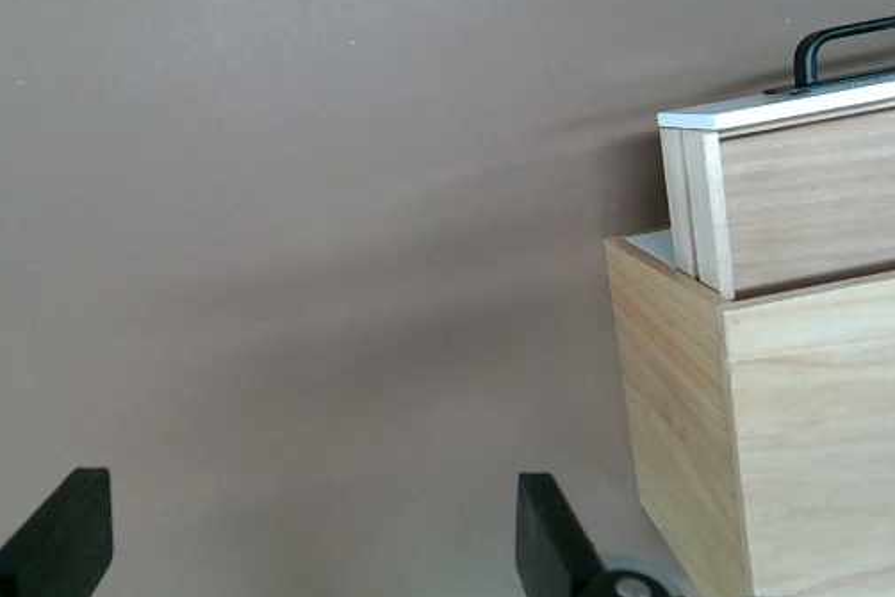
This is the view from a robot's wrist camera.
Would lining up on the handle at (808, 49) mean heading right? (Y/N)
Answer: Y.
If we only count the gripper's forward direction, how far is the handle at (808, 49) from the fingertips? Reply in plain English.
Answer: The axial distance from the jaws to the handle at (808, 49) is 258mm.
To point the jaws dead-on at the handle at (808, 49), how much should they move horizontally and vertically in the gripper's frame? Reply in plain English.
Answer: The sideways and vertical offset from the gripper's axis to the handle at (808, 49) is 277mm to the right and 145mm up.
